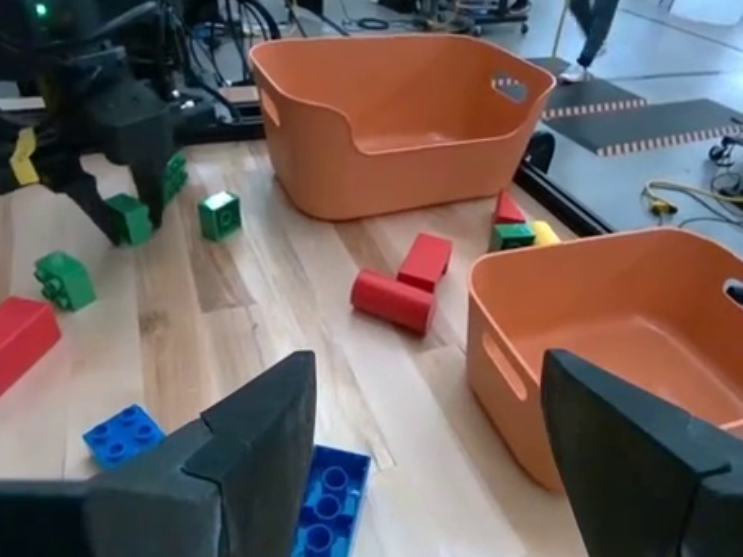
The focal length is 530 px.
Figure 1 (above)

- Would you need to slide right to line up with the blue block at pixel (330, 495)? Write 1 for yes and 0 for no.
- 0
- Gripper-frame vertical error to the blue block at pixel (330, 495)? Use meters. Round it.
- down 0.14 metres
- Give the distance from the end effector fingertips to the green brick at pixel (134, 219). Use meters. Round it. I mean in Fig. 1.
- roughly 0.40 metres
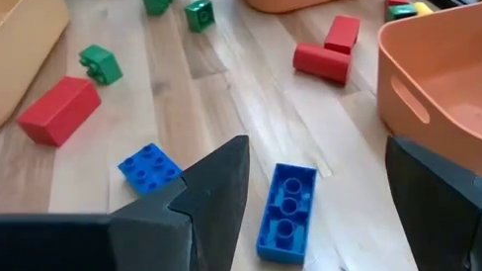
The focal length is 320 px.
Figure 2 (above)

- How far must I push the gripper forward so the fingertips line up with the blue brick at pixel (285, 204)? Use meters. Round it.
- roughly 0.09 metres
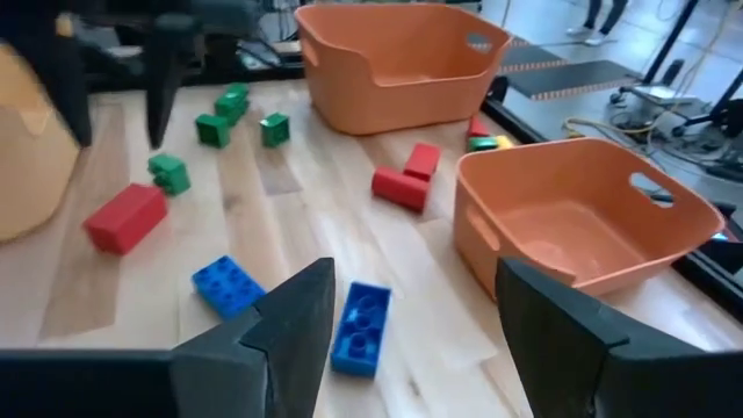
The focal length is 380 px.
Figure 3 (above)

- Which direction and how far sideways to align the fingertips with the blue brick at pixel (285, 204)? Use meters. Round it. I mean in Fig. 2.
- left 0.01 metres
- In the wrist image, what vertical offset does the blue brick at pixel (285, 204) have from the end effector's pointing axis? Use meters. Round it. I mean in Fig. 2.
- down 0.10 metres
